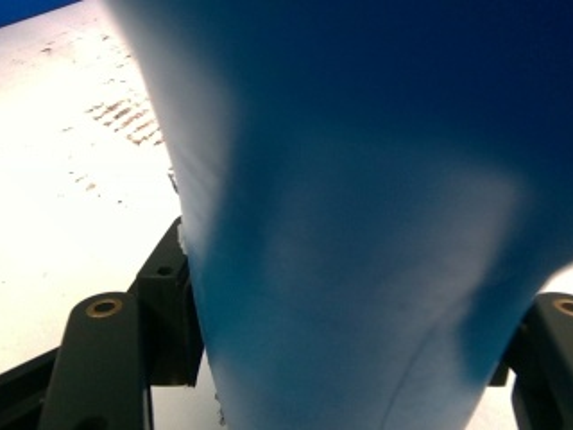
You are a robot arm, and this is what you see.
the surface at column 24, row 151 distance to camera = 23.1 cm
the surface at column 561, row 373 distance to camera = 5.9 cm
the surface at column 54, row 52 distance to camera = 32.2 cm
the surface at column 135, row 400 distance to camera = 5.1 cm
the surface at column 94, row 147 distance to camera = 23.4 cm
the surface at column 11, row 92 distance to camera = 27.9 cm
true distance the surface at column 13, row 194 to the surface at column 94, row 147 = 5.1 cm
